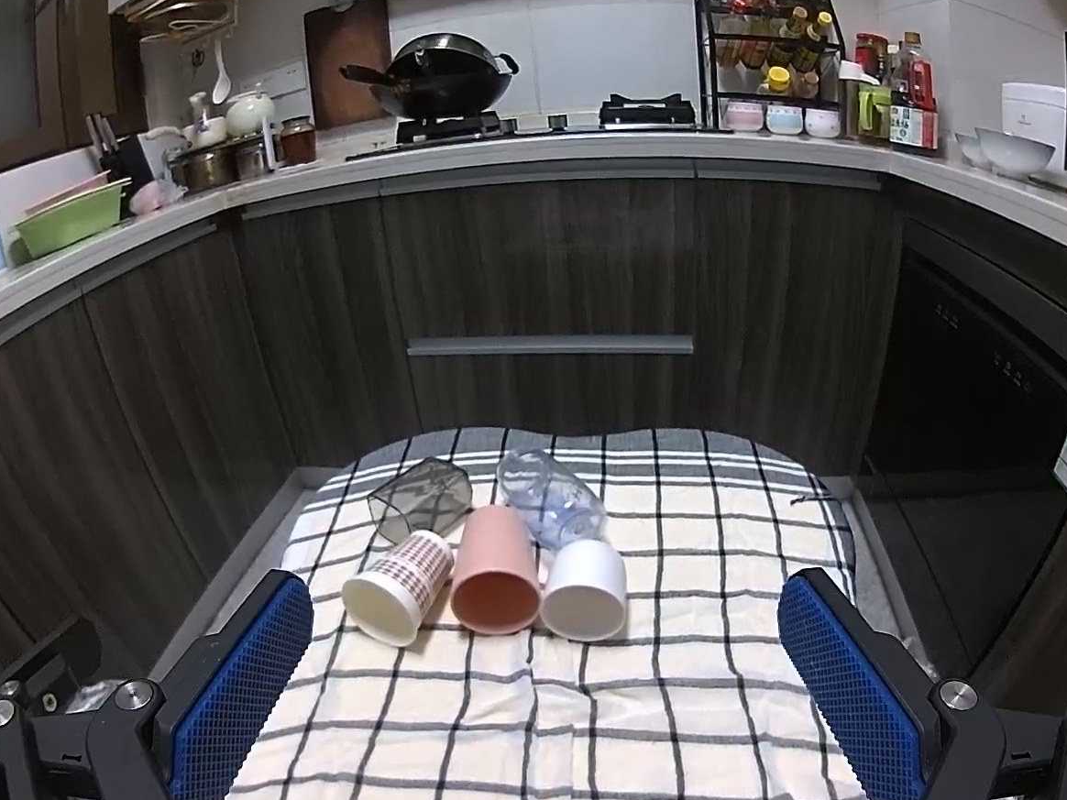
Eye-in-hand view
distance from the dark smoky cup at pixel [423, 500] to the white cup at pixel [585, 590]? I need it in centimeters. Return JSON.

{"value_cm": 21.6}

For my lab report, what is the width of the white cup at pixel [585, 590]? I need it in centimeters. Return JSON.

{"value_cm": 6.4}

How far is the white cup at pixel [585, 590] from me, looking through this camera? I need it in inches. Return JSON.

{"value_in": 16.2}

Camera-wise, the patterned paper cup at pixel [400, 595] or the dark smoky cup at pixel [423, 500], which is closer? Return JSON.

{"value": "patterned paper cup"}

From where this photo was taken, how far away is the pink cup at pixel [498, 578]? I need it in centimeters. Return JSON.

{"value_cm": 45.8}

